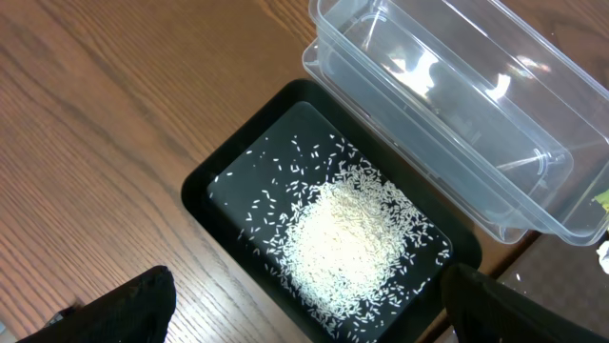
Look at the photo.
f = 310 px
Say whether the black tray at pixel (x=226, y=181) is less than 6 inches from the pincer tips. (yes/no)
no

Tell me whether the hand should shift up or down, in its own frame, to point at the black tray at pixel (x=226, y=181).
down

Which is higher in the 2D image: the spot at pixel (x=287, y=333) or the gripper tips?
the gripper tips

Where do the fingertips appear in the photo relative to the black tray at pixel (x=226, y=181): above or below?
below

